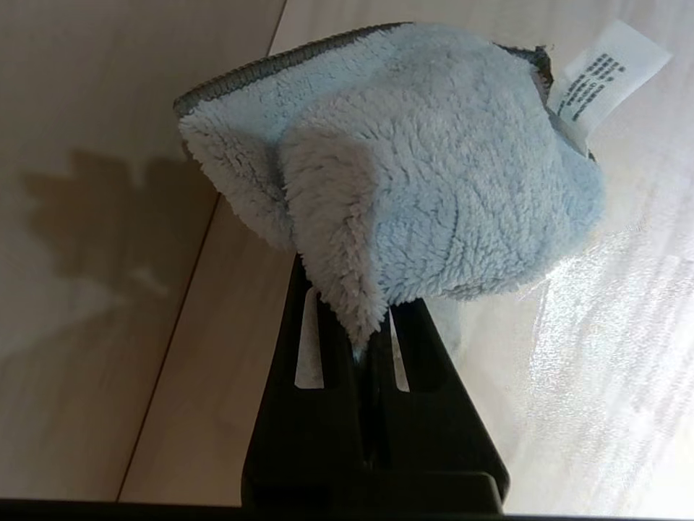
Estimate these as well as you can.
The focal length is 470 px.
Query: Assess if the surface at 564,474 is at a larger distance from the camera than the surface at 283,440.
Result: yep
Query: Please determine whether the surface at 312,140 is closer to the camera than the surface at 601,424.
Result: yep
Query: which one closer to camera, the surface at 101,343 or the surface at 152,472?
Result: surface at 101,343
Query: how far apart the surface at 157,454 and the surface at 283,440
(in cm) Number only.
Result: 16.5
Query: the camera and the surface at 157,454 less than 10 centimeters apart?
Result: nope
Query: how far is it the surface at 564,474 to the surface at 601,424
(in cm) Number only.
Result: 2.6
